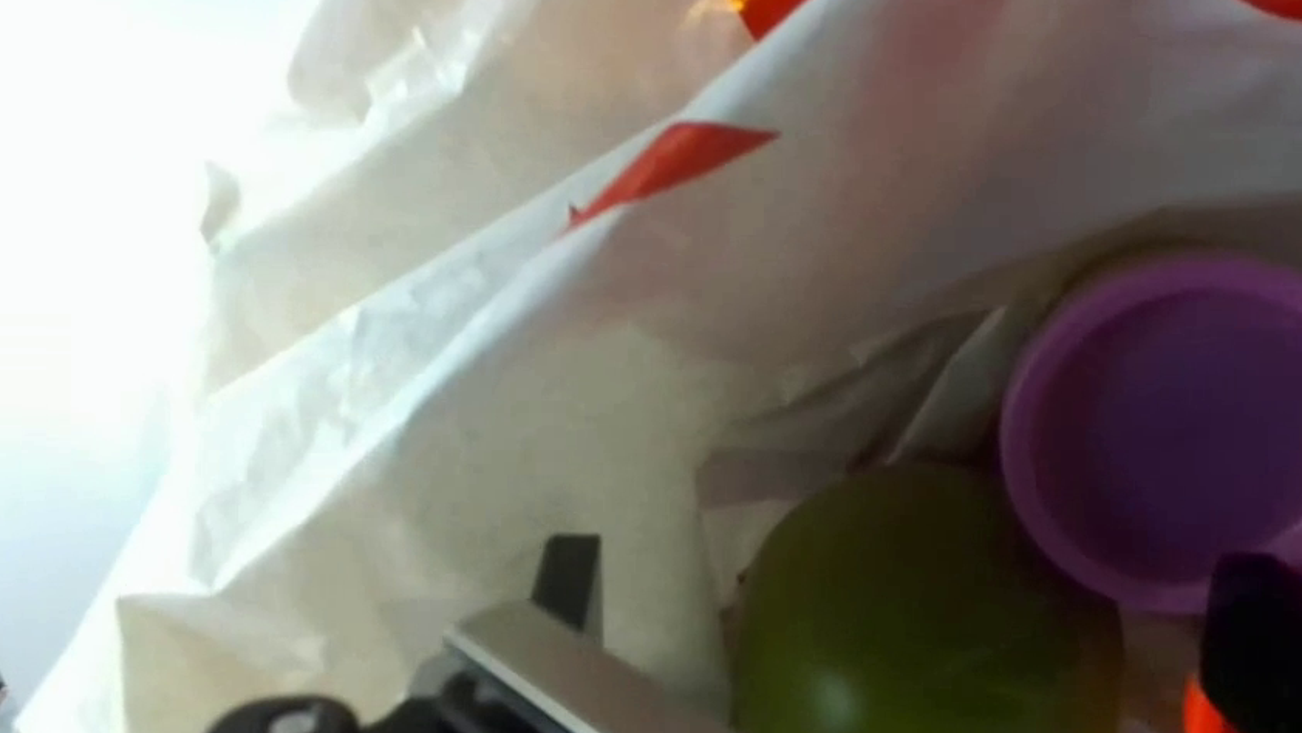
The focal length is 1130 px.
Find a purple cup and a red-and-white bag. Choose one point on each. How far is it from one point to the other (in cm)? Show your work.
Purple cup: pixel (1200, 427), depth ≈ 15.3 cm
Red-and-white bag: pixel (1094, 87), depth ≈ 14.9 cm
Difference in the image plane ≈ 4.7 cm
Depth difference = 15.3 − 14.9 = 0.4 cm
Distance = √(difference in the image plane² + depth difference²) = √(4.7² + 0.4²) = 4.7 cm
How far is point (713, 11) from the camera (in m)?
0.173
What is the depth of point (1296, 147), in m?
0.150
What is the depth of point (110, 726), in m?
0.148
